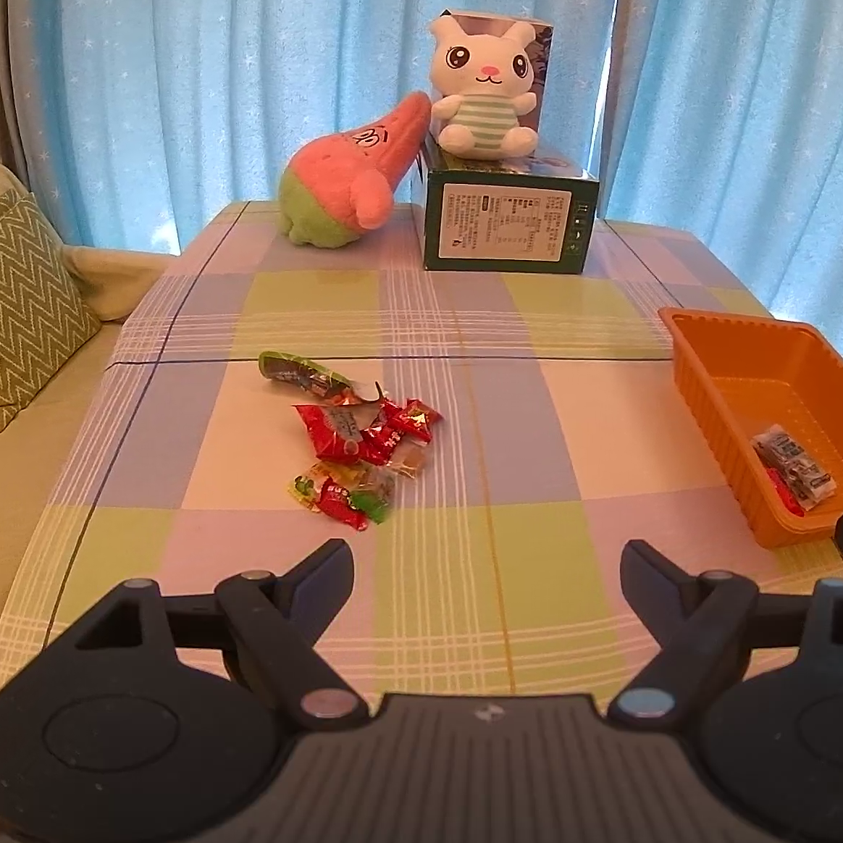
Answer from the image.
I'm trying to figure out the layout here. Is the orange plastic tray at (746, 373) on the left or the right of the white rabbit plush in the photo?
right
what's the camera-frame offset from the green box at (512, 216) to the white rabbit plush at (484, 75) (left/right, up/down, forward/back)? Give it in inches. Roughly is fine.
1 inch to the left, 6 inches up, 3 inches back
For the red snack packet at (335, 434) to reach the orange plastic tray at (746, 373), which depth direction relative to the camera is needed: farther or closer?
farther
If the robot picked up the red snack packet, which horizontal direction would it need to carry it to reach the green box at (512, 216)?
right
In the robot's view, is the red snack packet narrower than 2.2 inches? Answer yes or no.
yes
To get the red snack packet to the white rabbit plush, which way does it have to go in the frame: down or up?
up
